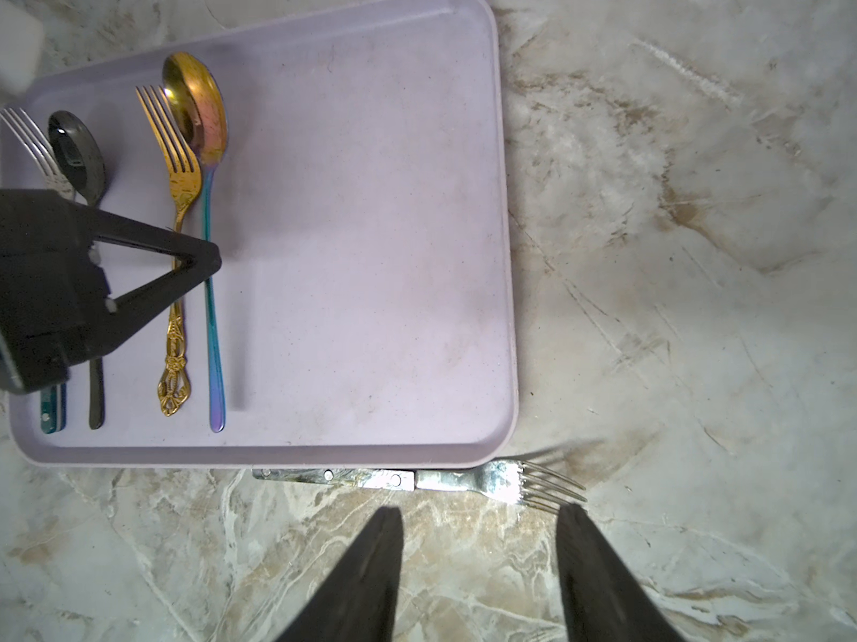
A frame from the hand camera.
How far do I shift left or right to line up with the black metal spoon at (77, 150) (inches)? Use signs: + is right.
-11
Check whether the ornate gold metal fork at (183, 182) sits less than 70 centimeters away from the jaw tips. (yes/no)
yes
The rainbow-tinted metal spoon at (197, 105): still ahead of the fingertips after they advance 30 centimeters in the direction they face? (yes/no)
no
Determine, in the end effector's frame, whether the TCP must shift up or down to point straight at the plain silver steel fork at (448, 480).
down
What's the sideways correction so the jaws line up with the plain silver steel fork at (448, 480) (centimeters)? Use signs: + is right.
-2
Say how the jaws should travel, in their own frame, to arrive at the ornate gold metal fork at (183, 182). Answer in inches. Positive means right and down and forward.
(-8, -2, 8)
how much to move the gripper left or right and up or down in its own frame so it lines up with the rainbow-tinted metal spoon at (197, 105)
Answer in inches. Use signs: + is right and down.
(-7, -4)
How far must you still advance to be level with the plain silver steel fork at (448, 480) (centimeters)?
10
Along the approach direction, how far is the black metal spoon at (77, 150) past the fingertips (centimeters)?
21
